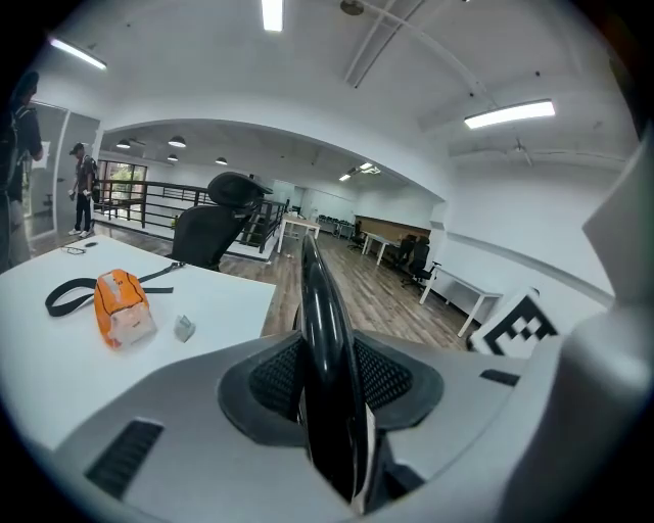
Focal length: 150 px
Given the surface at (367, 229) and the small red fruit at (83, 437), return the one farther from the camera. No small red fruit visible.
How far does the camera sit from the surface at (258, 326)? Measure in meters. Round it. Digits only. 0.3
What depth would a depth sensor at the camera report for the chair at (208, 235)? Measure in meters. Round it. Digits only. 0.5
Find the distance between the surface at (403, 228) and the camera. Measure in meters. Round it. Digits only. 4.5
